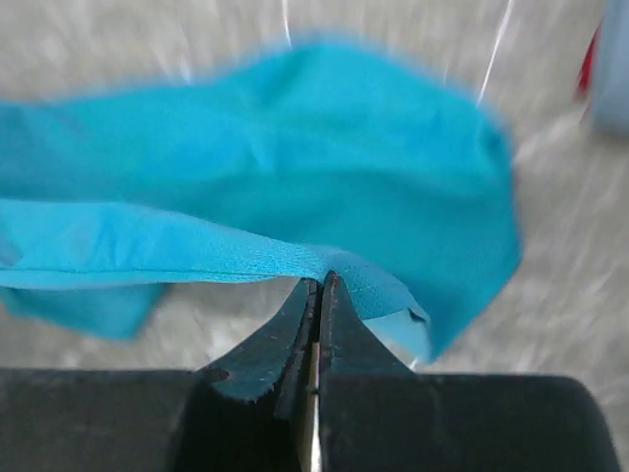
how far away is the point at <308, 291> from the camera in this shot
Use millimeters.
127 mm
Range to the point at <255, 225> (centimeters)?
39.1 cm
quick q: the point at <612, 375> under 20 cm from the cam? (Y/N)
N
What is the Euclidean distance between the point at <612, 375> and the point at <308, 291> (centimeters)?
29.0 cm
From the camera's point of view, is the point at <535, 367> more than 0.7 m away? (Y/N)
N
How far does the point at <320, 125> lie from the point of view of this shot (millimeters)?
387 mm
